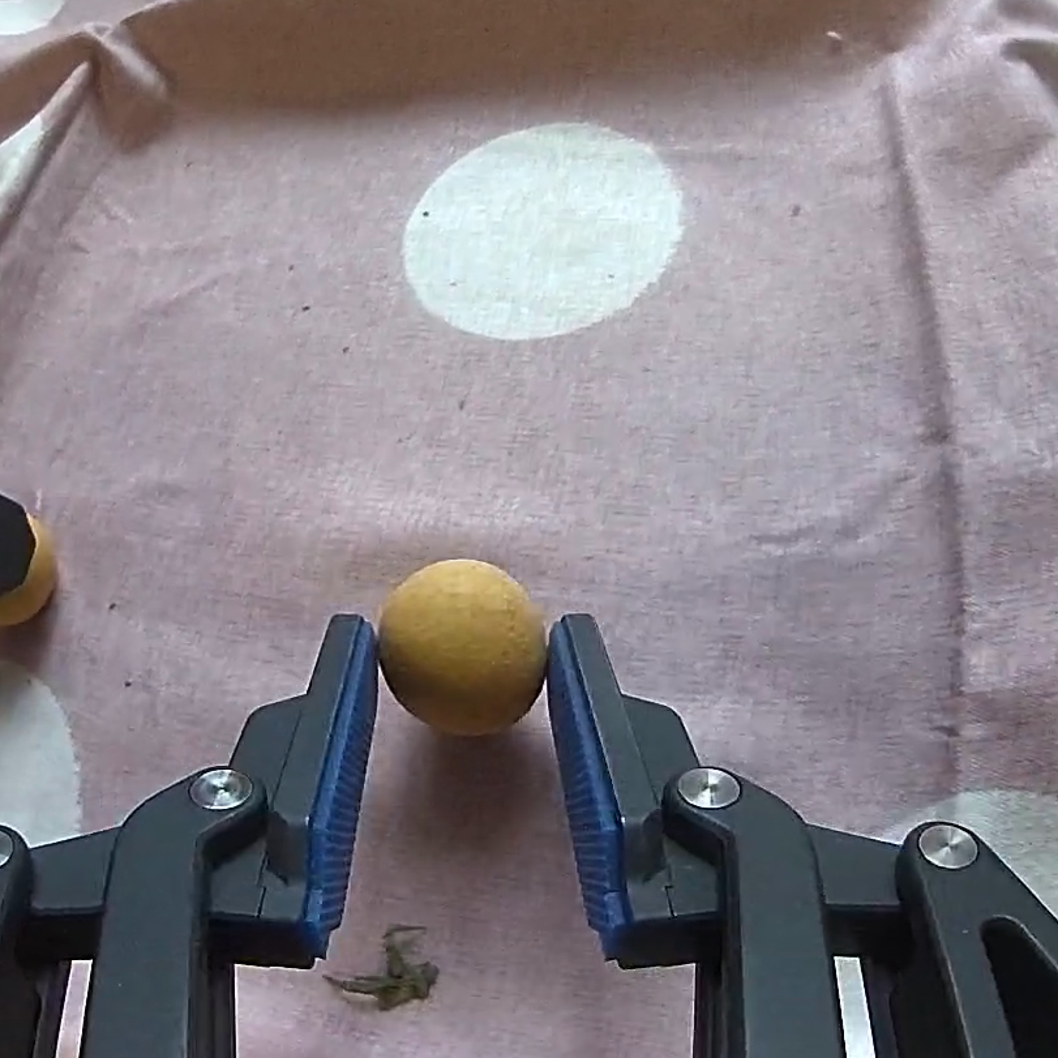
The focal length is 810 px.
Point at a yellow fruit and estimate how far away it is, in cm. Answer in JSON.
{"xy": [465, 641], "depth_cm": 11.2}
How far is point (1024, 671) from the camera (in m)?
0.097
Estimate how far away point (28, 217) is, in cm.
21.1
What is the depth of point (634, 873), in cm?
7.0
